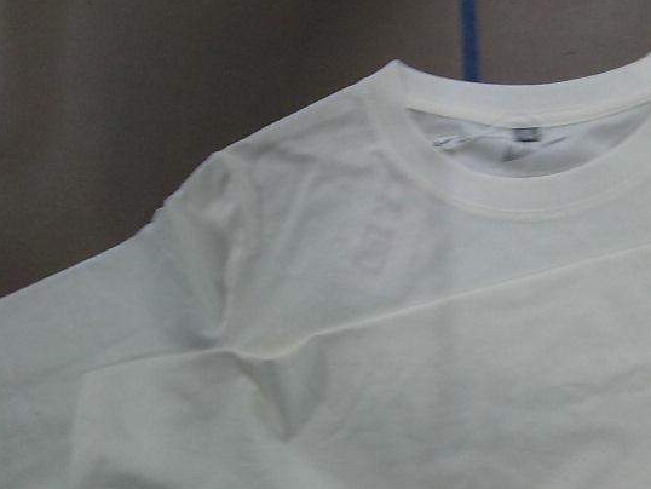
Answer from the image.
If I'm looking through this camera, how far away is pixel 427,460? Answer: 12.7 inches
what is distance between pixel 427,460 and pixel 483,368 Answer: 2.4 inches
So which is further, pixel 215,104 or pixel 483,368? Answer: Pixel 215,104
